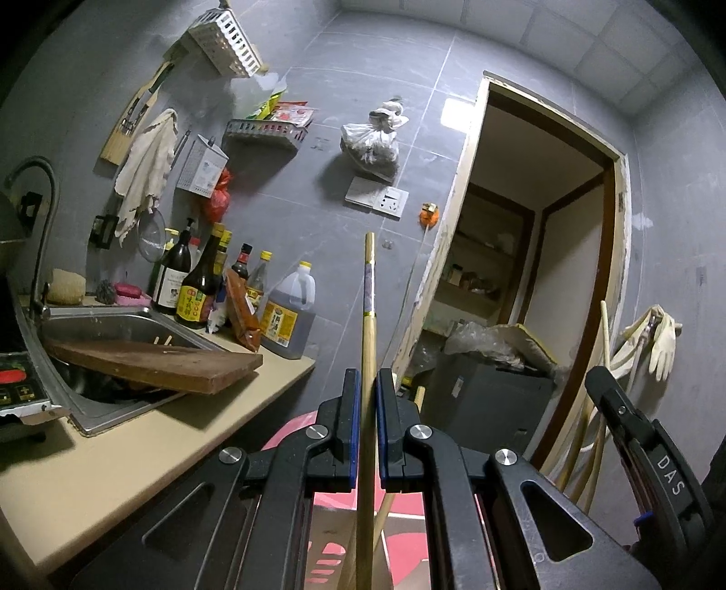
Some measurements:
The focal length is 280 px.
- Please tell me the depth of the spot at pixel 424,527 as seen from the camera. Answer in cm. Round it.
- Around 11 cm.
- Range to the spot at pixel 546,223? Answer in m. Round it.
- Around 1.73 m.
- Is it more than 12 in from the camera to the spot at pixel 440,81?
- Yes.
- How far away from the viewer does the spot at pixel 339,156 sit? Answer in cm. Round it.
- Around 77 cm.
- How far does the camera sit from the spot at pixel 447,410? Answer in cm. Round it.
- Around 120 cm.
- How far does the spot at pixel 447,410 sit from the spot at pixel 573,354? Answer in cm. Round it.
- Around 69 cm.
